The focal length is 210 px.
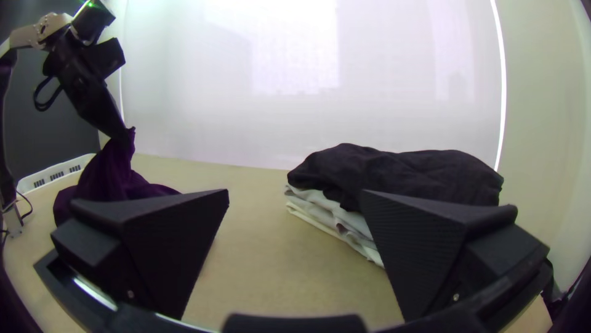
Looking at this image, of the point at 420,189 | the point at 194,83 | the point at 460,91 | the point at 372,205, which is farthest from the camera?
the point at 194,83

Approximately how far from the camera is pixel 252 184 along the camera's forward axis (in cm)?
49.7

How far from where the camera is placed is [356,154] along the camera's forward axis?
0.316m

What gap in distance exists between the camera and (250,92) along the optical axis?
714 millimetres

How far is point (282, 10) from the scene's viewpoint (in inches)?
24.53

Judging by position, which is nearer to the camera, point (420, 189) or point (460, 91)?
point (420, 189)

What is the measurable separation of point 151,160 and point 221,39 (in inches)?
21.04

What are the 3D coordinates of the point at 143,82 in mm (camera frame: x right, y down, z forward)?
(-786, -302, 856)

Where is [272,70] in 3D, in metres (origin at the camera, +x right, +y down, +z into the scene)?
(-0.079, -0.236, 0.678)

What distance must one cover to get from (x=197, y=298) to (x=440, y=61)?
0.801 m

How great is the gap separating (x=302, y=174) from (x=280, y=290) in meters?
0.188

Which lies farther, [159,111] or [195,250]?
[159,111]

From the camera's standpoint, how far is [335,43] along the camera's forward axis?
0.607 meters

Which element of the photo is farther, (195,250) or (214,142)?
(214,142)

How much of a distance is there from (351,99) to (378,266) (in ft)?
1.659

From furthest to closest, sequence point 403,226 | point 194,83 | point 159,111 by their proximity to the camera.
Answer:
point 159,111
point 194,83
point 403,226

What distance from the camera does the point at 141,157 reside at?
0.709 meters

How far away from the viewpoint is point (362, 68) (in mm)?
603

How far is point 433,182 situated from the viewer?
0.186 m

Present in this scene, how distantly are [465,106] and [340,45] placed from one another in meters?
0.467

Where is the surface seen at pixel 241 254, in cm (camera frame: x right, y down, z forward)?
(-7.6, 15.7, 25.8)

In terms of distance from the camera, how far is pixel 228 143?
77.8 cm

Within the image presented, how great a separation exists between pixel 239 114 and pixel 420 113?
61.7cm
